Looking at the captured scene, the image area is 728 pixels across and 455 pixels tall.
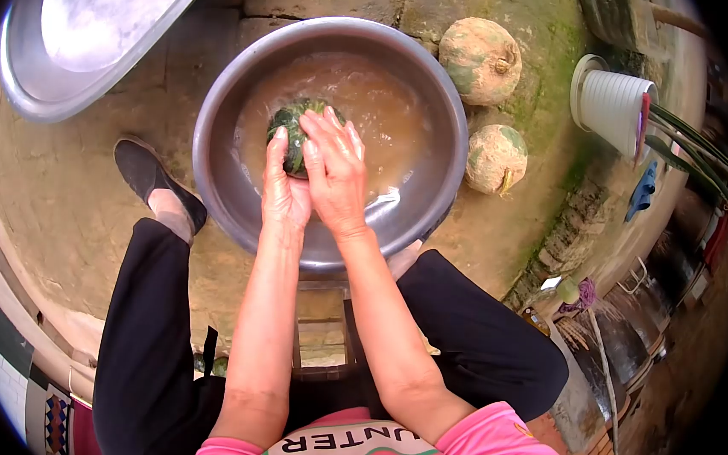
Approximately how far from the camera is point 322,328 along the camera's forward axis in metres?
0.768

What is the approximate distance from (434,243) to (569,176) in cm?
48.6

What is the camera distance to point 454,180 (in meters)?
0.385

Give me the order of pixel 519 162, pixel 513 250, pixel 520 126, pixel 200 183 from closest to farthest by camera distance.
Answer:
pixel 200 183 < pixel 519 162 < pixel 520 126 < pixel 513 250

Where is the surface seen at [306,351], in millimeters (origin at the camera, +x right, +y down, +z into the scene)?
(-198, 440, 837)

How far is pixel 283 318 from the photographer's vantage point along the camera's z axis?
28.7 cm

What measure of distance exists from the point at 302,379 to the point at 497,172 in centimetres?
52.5

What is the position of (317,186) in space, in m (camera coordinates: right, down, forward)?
(-0.053, -0.047, 0.292)

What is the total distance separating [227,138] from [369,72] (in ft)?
0.745

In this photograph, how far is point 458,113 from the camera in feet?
1.043

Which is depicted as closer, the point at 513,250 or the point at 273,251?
the point at 273,251

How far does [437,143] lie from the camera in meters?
0.397

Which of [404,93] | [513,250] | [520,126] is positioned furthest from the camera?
[513,250]

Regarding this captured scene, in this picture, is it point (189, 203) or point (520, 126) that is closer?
point (189, 203)

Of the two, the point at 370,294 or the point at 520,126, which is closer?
the point at 370,294

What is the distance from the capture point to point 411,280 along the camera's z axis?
42.7 centimetres

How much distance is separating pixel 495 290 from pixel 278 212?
2.826ft

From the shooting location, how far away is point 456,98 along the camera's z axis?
0.302m

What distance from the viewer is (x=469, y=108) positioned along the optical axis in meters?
0.432

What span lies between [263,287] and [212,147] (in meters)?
0.193

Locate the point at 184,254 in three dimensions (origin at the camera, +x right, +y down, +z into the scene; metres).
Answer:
(-0.263, 0.043, 0.318)

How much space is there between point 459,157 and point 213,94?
1.126 ft

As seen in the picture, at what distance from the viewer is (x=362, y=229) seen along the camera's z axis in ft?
1.070
